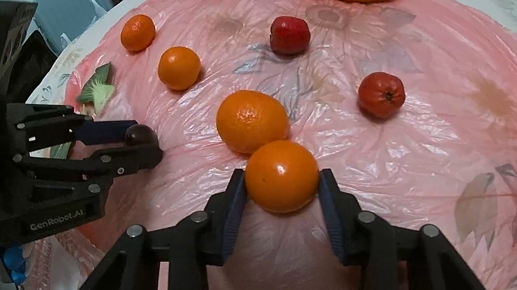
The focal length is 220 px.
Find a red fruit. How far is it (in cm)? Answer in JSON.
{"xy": [289, 31], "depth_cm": 17.0}
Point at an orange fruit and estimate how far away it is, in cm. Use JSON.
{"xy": [281, 173], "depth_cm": 10.2}
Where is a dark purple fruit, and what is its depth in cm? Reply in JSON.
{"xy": [139, 134], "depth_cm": 13.3}
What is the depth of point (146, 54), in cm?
20.2
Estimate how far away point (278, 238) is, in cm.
10.6
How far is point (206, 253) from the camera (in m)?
0.060
